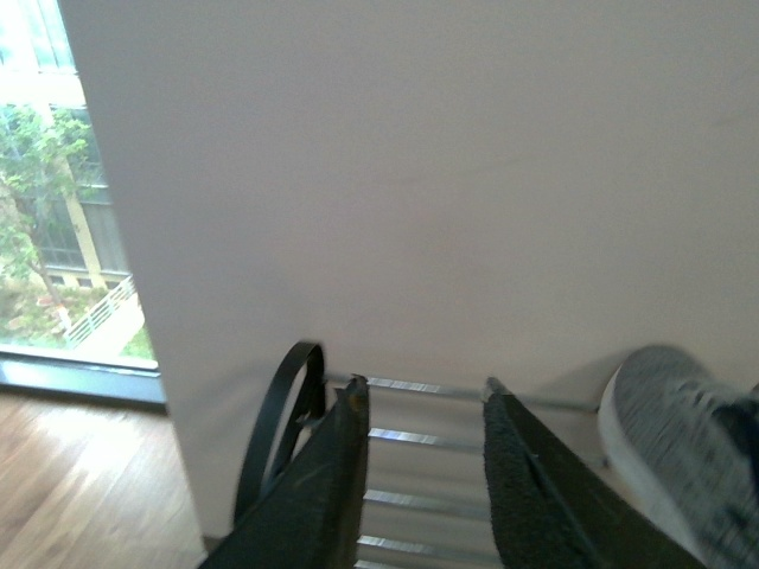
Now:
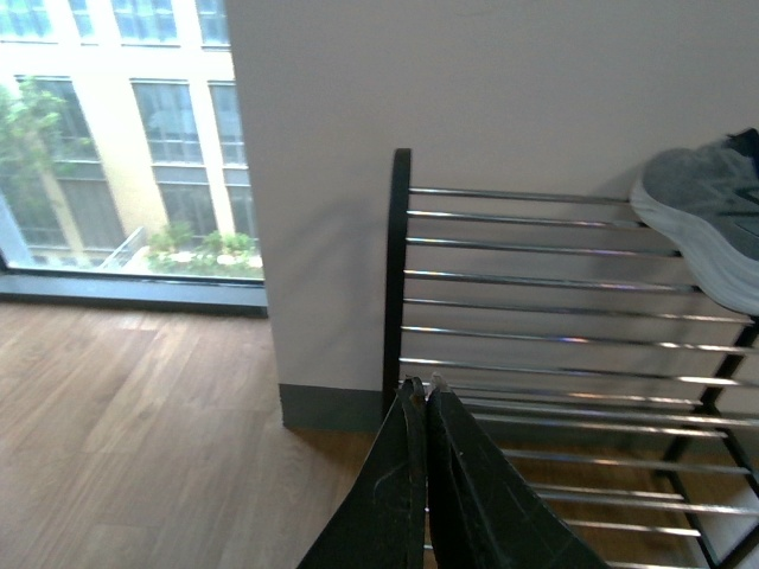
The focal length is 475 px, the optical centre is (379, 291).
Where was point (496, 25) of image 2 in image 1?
[425, 198]
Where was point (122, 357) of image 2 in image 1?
[50, 466]
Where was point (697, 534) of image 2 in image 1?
out of view
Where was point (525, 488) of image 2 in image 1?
on the gripper
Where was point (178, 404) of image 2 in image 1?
[96, 537]
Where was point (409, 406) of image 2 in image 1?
on the gripper
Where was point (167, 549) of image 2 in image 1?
out of view
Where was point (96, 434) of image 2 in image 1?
out of view
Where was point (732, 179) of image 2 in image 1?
[722, 481]
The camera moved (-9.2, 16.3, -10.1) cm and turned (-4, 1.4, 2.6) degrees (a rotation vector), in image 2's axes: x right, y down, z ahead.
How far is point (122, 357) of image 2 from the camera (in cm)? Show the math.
In image 1: (50, 466)
Lens distortion: small
With the camera's turn undone = (50, 466) rotated by (4, -1.4, -2.6) degrees = (48, 447)
Parallax in y = 447 - 357 = 90 px
Pixels from centre = 447 - 291 = 156 px
Depth = (focal length * move down - pixels from centre * move ahead) / parallax = (475 * 16.3 - 156 * (-10.1)) / 90 = (7742.5 - (-1575.6)) / 90 = 9318.1 / 90 = 103.5 cm
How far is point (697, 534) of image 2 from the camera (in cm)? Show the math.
In image 1: out of view, so can't triangulate
Estimated depth: about 67.8 cm
